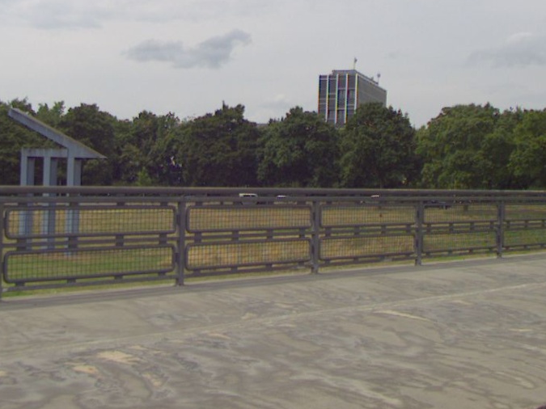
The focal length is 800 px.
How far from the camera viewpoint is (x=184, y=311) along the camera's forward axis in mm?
7261

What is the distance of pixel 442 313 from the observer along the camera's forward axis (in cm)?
780

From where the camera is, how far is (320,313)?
7.49 meters

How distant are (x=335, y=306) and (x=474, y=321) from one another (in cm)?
125

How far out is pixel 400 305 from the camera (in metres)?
8.17

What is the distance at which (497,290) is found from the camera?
953 centimetres

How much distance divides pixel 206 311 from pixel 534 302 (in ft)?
11.9

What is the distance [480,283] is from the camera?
9.99 metres

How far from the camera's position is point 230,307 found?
749cm

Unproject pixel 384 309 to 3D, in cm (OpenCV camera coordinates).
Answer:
(107, 96, 791)

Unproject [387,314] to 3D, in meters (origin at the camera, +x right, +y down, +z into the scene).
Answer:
(1.06, 0.98, 7.66)

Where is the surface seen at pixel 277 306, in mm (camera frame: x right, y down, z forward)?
(40, 933, 7706)

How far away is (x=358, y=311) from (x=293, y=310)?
2.10 feet

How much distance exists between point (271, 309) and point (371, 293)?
1.67 metres

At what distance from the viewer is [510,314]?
8024mm

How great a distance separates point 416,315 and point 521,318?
99 centimetres

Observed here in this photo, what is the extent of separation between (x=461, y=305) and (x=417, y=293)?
61 centimetres

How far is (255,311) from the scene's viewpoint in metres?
7.35
